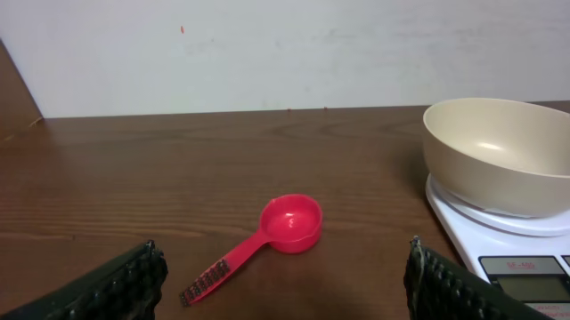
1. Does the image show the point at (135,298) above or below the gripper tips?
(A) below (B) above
(A)
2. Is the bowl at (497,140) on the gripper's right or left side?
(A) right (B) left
(A)
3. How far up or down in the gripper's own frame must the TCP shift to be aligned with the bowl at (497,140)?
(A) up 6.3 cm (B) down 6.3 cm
(B)
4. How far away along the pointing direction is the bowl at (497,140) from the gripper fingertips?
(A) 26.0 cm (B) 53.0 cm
(A)
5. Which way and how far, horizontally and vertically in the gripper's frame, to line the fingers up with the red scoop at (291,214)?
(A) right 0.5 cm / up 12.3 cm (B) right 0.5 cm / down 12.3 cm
(B)
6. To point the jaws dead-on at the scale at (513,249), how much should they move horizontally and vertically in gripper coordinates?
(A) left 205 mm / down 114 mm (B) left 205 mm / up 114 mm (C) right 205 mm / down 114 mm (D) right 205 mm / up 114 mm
(C)
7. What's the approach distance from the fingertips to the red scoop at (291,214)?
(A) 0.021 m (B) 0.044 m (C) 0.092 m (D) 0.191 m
(D)
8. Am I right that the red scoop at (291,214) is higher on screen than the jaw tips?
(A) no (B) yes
(B)
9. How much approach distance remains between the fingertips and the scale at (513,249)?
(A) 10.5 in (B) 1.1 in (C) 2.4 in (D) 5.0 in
(D)
